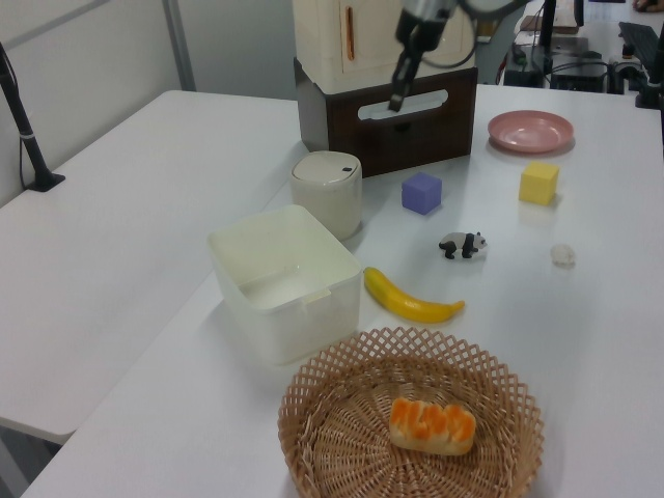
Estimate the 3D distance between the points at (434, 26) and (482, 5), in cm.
15.2
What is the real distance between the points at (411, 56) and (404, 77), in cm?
3.5
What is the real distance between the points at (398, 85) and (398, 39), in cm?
7.2
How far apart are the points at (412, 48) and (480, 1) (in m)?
0.185
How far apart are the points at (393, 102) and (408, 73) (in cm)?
7.0
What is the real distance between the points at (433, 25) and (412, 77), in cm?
9.8
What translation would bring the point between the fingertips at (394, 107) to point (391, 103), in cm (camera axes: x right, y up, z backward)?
-0.7, 0.3, 1.9
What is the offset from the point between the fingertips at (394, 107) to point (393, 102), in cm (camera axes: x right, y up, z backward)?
-0.4, 0.4, 2.2
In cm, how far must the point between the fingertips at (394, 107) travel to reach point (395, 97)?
3.2
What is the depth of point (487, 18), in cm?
86.3
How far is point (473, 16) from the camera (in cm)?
87.0
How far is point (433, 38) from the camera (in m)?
1.001
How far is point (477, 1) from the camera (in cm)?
83.8
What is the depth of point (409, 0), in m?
0.965
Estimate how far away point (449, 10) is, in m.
0.968
